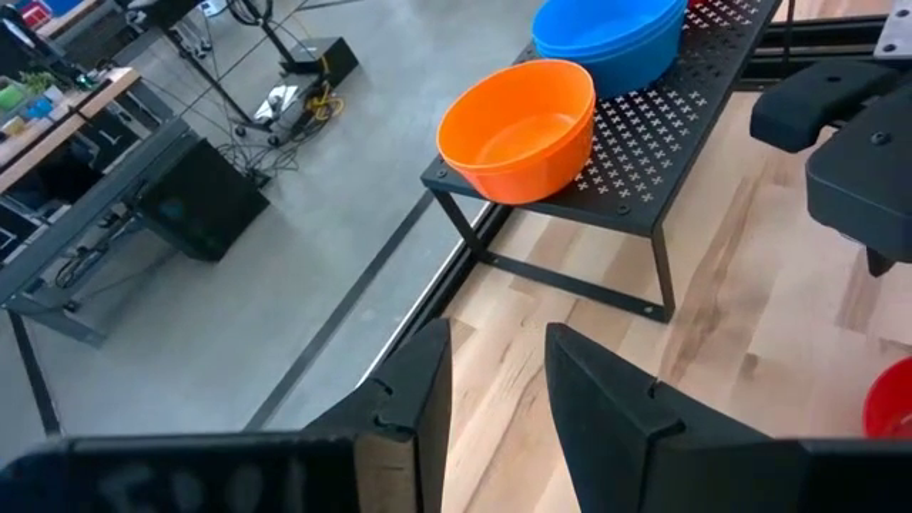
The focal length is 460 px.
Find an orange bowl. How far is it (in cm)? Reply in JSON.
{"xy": [515, 134], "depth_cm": 38.8}
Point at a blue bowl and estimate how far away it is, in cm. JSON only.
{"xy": [580, 27], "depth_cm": 41.2}
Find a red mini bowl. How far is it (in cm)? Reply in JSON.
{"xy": [888, 401], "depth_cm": 27.1}
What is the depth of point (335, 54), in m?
3.090
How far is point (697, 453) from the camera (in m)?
0.050
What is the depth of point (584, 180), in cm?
33.6
